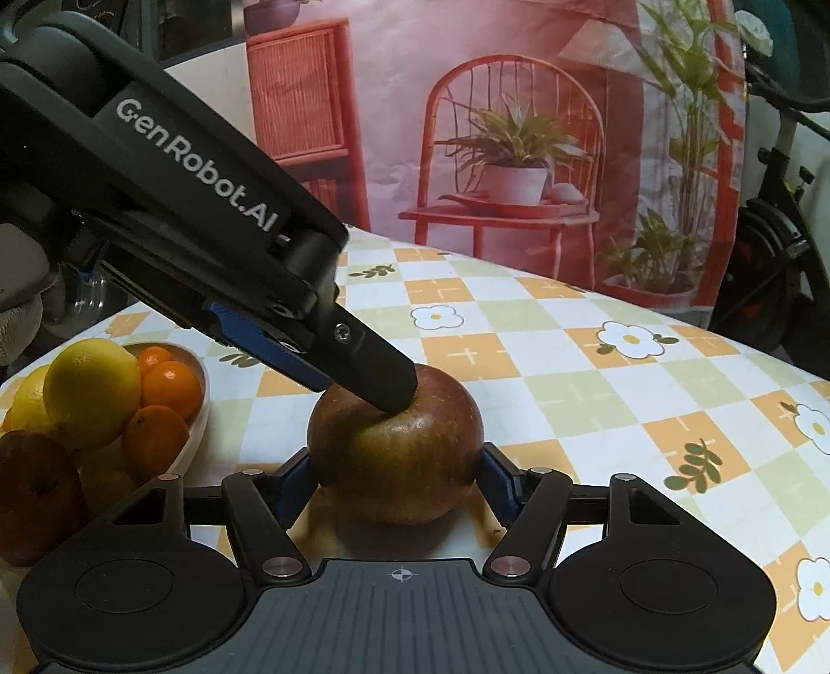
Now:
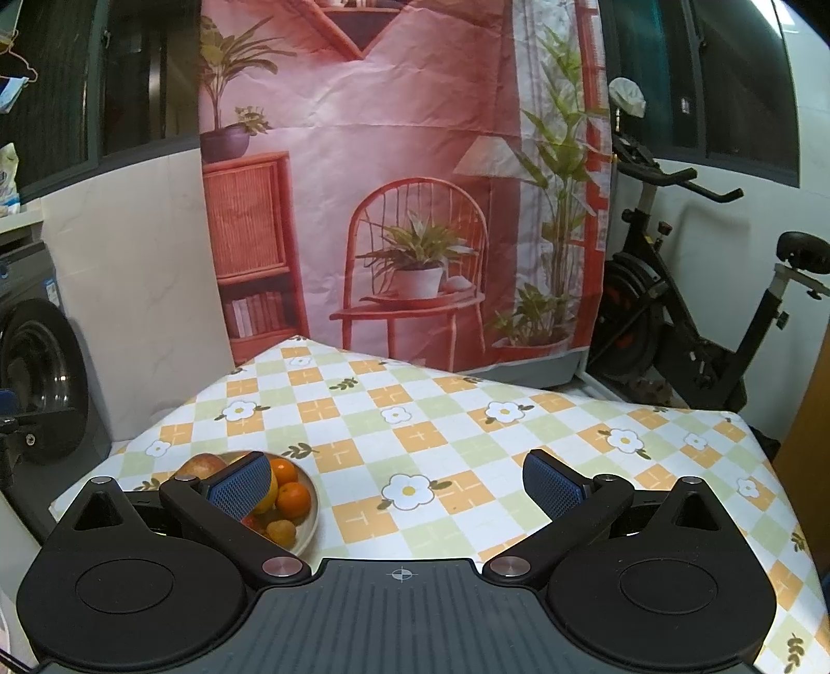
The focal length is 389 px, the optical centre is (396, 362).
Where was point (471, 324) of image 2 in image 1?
[579, 250]
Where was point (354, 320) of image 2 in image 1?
[431, 223]
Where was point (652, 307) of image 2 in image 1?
[788, 272]
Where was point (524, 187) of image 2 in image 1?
[647, 89]
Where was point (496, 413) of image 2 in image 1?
[617, 339]
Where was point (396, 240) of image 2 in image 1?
[488, 126]
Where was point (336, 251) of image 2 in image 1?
[409, 134]
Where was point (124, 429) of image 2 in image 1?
hidden
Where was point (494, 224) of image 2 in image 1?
[612, 127]
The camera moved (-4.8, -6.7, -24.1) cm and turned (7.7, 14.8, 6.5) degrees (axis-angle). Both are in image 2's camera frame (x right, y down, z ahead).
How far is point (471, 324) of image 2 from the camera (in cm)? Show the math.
Same point in image 1: (579, 250)
Lens distortion: too large to triangulate
Depth by eye ≈ 116.6 cm
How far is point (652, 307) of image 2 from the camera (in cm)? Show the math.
Same point in image 1: (788, 272)
Lens distortion: too large to triangulate
Depth by eye ≈ 112.8 cm
